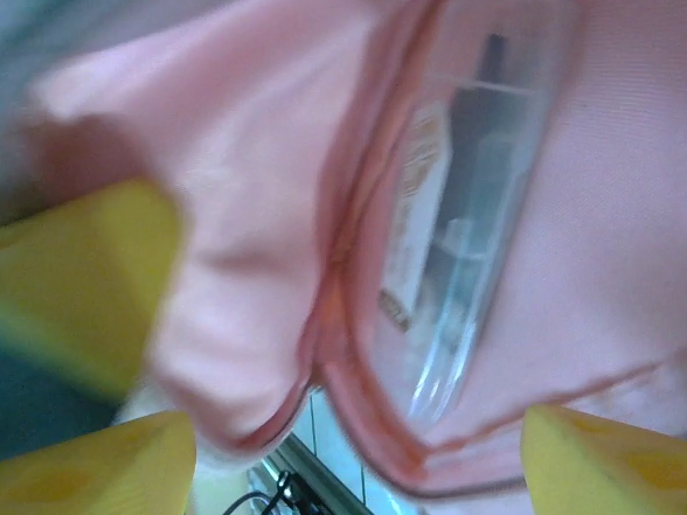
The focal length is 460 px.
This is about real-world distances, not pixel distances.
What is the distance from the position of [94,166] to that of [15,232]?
2.0 cm

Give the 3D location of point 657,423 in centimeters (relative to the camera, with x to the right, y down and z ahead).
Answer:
(7.0, 3.7, 10.2)

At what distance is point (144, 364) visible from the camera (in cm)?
9.0

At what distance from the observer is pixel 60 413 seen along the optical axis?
8.4 cm

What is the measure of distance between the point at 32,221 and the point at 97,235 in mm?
12

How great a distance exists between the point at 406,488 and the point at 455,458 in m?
0.025

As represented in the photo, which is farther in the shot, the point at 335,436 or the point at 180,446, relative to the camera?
the point at 335,436

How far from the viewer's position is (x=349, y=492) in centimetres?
46.8

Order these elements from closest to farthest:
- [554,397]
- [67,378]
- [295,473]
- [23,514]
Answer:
[23,514], [67,378], [554,397], [295,473]

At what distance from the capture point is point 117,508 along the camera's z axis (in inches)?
2.58

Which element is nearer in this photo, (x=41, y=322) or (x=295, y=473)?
(x=41, y=322)

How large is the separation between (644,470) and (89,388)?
9.3 cm

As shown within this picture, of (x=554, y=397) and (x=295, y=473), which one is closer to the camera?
(x=554, y=397)

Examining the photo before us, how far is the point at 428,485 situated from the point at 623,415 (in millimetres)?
78

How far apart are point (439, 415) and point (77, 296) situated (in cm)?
12.2

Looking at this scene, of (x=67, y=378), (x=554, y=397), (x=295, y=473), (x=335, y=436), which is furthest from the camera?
(x=295, y=473)

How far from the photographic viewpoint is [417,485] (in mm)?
164

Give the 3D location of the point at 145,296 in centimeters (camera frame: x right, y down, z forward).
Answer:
(-4.0, 0.8, 9.2)

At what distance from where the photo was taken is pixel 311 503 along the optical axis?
53.7 centimetres

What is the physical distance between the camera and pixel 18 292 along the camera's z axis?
0.239 feet

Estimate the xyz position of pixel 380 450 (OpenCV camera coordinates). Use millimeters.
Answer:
(14, 75, 177)

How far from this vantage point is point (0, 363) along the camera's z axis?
7.5 centimetres

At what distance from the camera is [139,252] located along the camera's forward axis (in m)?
0.092
